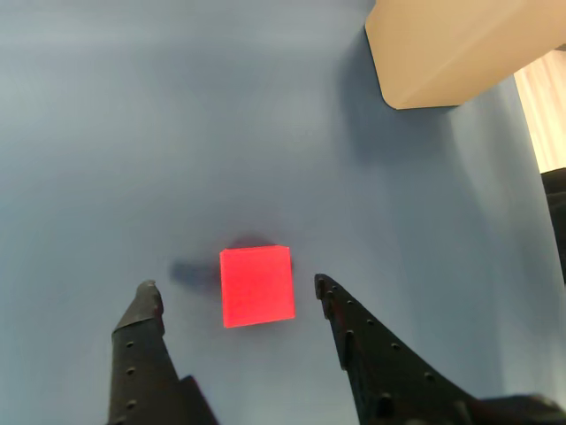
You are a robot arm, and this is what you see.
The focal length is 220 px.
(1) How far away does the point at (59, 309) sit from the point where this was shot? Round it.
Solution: 15 centimetres
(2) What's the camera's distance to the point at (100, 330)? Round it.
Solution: 15 centimetres
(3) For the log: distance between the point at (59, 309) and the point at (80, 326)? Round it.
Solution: 2 centimetres
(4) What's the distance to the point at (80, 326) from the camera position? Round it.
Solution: 15 centimetres
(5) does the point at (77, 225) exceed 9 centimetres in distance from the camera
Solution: Yes
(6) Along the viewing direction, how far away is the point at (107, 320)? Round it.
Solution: 15 centimetres
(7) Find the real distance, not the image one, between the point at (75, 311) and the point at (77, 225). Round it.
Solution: 6 centimetres
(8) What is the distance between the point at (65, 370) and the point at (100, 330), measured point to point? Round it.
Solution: 4 centimetres
